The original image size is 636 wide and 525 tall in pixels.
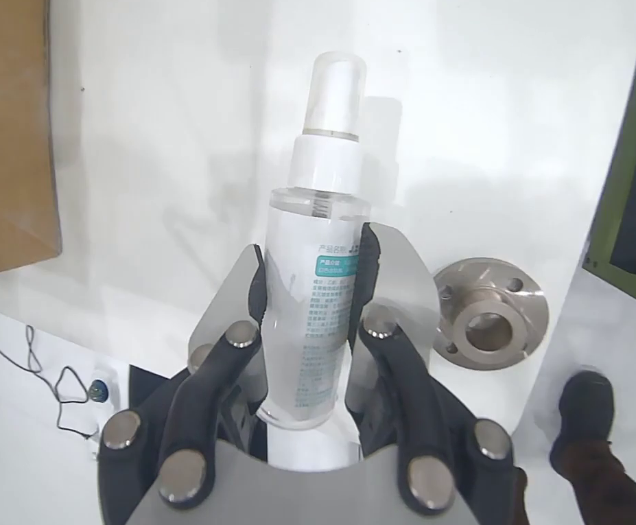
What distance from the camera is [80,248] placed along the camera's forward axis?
23.3cm

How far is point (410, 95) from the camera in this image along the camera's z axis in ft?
0.481

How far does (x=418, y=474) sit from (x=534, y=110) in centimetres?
14.6

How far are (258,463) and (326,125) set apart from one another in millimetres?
95

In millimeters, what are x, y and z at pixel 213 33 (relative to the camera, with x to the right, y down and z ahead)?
(-55, -119, 165)

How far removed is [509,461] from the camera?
65 millimetres

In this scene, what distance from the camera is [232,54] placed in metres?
0.165

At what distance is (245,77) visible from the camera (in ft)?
0.547

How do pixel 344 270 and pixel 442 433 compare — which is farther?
pixel 344 270

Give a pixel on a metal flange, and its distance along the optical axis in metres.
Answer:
(491,324), 0.154 metres

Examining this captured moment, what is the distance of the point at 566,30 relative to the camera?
12.3cm

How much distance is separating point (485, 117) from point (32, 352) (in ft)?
5.522

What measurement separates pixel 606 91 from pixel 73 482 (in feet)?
6.657

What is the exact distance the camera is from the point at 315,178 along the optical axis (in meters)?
0.108

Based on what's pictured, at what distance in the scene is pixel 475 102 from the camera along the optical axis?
0.458ft

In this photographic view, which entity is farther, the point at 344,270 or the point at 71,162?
the point at 71,162

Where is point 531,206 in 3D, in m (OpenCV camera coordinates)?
(0.094, -0.024, 0.143)

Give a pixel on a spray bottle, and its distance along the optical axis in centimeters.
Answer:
(309, 315), 11.4 centimeters

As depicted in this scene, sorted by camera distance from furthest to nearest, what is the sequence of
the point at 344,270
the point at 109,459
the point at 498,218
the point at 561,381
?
the point at 561,381 → the point at 498,218 → the point at 344,270 → the point at 109,459
